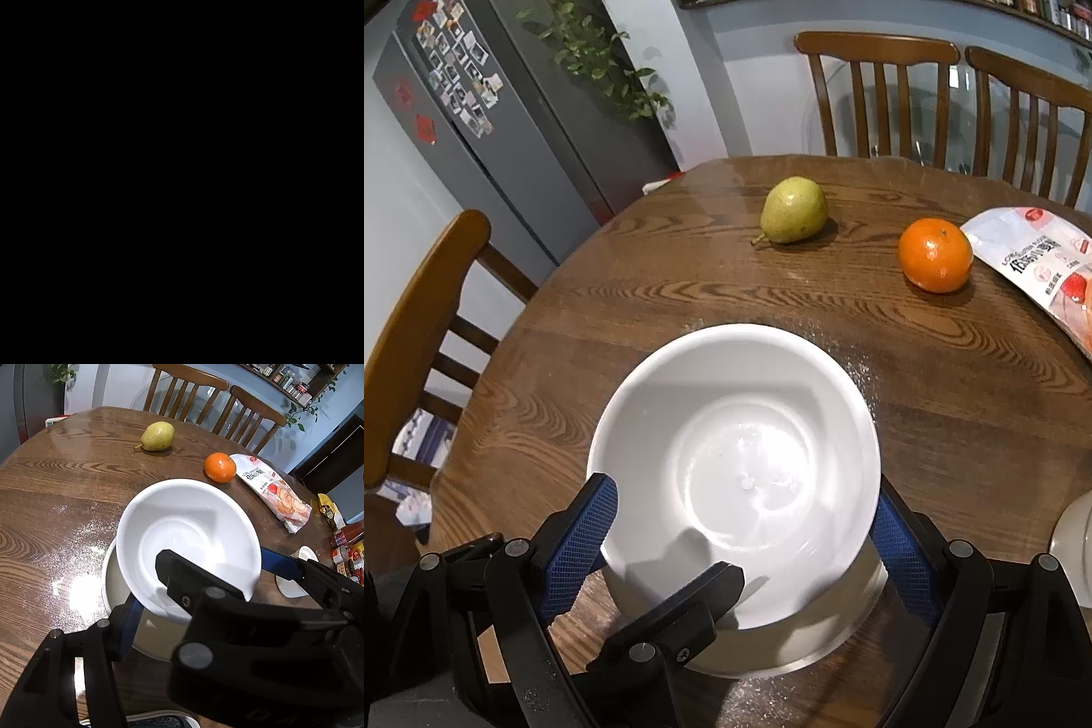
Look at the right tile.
By my estimate, the spot at pixel column 955, row 272 is 20.0 cm from the camera.
The range from the camera to the spot at pixel column 580, row 656 is 16.0 cm.
The distance between the lens and the spot at pixel column 860, row 171 is 34.1 cm.
Looking at the spot at pixel column 560, row 365 and the spot at pixel column 848, row 320, what sits nearer the lens is the spot at pixel column 848, row 320.
The spot at pixel column 948, row 417 lies at roughly 18.4 cm from the camera.
From where the picture was taken, the spot at pixel column 649, row 140 is about 105.0 cm away.
